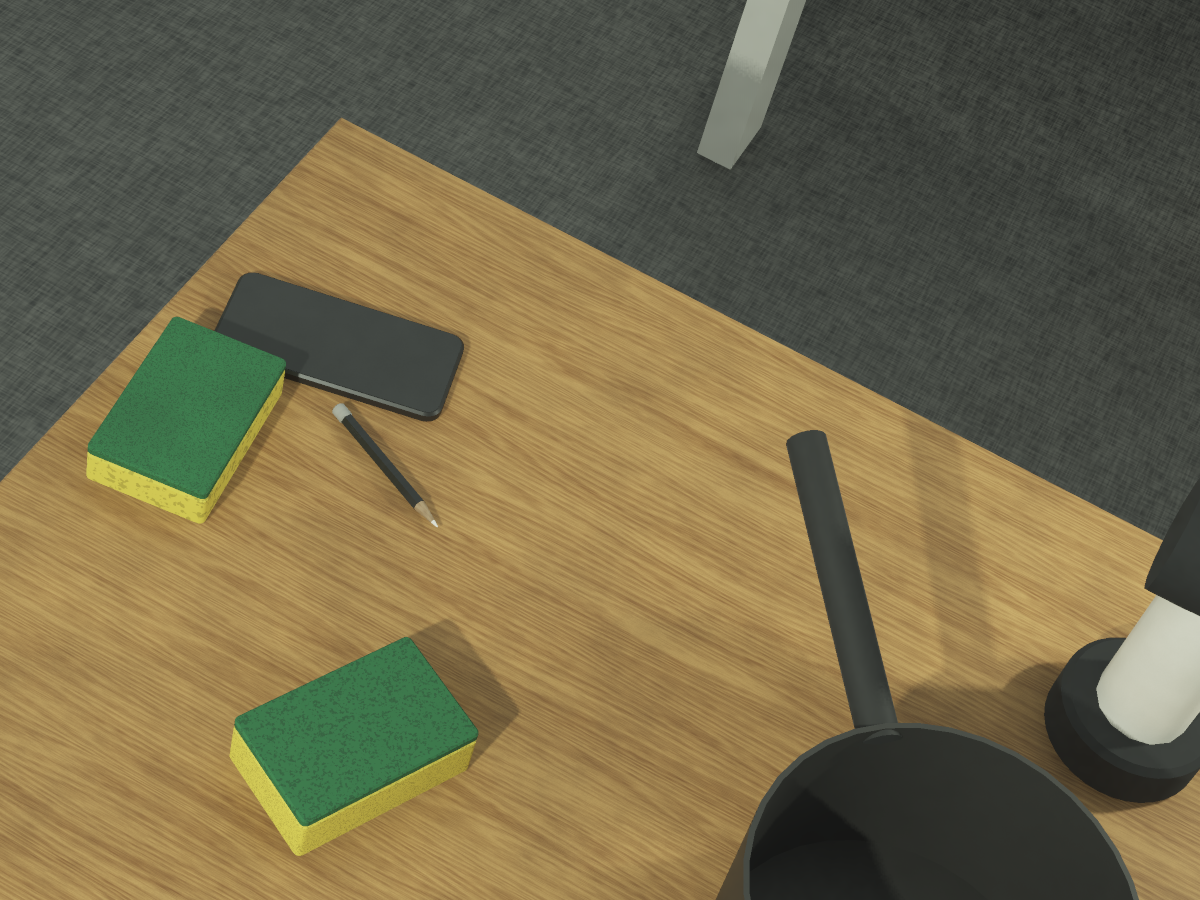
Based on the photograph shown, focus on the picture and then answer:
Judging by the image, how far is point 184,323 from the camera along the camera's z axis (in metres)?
1.308

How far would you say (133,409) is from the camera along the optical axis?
49.67 inches

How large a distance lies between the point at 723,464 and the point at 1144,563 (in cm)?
26.7

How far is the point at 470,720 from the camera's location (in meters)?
1.172

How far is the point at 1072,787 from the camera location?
1270 mm

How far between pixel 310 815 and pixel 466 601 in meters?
0.187

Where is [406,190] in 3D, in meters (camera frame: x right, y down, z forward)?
(-0.125, -0.167, 1.453)

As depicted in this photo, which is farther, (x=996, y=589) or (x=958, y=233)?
(x=958, y=233)

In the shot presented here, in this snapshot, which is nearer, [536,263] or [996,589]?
[996,589]

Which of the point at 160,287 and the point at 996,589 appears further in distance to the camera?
the point at 160,287

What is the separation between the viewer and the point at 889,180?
2.793 metres

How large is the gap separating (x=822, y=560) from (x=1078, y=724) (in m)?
0.198

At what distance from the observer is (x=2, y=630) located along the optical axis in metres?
1.191

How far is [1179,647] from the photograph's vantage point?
3.912 feet

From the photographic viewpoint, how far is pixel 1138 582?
137.4cm

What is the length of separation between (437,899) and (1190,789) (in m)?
0.443

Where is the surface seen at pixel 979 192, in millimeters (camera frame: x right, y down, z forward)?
(473, -321, 2814)
